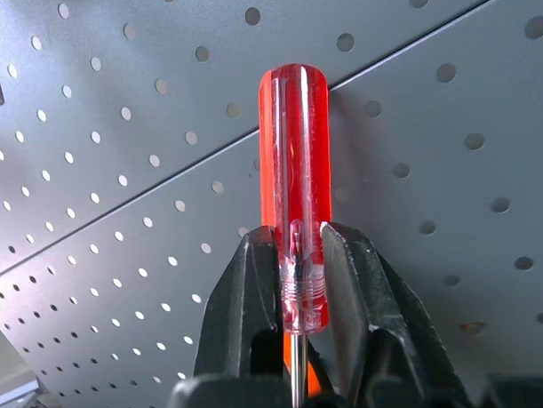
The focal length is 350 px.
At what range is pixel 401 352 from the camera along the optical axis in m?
0.061

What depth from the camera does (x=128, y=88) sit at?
146mm

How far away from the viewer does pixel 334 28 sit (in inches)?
4.26

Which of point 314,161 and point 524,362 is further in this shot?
point 524,362

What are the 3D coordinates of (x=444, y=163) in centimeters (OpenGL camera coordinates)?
(5.5, 1.3, -11.0)

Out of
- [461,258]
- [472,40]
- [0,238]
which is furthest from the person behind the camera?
[0,238]

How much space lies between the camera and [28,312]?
25.1 centimetres

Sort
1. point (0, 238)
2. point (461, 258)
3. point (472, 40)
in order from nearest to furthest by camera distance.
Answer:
point (472, 40)
point (461, 258)
point (0, 238)

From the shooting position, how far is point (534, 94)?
9.4cm

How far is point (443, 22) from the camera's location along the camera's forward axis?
9.8cm

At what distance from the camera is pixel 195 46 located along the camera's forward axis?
127 millimetres

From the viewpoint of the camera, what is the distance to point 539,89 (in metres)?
0.093

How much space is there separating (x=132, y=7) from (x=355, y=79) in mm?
89

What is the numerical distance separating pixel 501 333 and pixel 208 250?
0.121 m

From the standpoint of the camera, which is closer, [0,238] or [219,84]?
[219,84]

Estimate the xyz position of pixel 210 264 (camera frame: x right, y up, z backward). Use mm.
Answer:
(-29, -29, -166)

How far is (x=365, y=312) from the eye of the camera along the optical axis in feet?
0.220

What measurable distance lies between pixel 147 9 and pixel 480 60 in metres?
0.114

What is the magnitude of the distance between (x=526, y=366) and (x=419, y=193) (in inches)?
3.05

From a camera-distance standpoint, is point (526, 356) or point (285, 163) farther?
point (526, 356)

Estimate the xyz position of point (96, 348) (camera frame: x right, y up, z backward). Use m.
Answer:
(-0.119, -0.098, -0.234)

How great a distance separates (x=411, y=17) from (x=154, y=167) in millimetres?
115

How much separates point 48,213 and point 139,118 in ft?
0.314
